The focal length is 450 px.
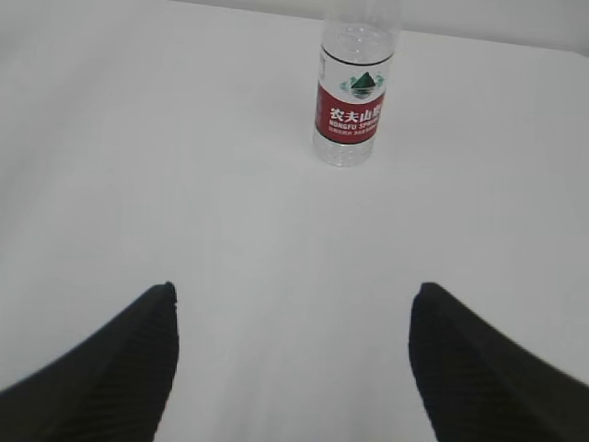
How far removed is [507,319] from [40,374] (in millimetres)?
362

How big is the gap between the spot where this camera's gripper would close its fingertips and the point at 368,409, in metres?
0.237

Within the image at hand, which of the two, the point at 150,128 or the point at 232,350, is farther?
the point at 150,128

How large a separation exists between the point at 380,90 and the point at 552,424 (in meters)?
0.356

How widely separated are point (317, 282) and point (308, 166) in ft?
0.436

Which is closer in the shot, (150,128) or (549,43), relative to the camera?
(150,128)

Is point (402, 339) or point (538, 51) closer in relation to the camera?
point (402, 339)

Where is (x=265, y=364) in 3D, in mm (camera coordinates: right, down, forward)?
(-23, 119, 337)

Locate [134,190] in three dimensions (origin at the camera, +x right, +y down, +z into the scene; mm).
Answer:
(-155, -13, 435)

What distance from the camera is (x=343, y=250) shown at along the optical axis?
400mm

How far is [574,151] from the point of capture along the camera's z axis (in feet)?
1.579

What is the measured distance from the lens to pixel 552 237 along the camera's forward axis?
0.413 m

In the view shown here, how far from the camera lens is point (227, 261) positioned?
1.280 ft

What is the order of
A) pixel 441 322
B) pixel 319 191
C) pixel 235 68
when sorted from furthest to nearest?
pixel 235 68, pixel 319 191, pixel 441 322

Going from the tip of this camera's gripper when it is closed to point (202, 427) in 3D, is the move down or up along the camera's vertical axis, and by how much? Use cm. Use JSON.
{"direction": "down", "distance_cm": 12.7}

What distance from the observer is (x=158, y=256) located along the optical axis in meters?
0.391

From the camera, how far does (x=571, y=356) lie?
346 millimetres

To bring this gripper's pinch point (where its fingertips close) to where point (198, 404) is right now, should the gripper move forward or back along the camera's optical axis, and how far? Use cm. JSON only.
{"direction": "forward", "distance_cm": 19.8}

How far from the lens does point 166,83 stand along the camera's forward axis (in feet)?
1.750

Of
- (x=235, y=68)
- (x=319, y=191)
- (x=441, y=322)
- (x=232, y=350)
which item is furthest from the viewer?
(x=235, y=68)

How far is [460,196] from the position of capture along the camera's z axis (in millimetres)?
441

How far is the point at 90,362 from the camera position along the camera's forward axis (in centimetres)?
8.0

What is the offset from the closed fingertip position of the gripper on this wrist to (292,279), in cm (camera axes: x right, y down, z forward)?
(-0.3, 3.8, 26.0)

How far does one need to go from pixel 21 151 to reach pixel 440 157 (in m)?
0.429

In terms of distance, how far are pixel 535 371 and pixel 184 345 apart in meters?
0.306

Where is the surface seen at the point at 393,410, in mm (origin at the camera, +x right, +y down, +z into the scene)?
(68, 145, 319)

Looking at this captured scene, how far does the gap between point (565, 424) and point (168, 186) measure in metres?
0.413
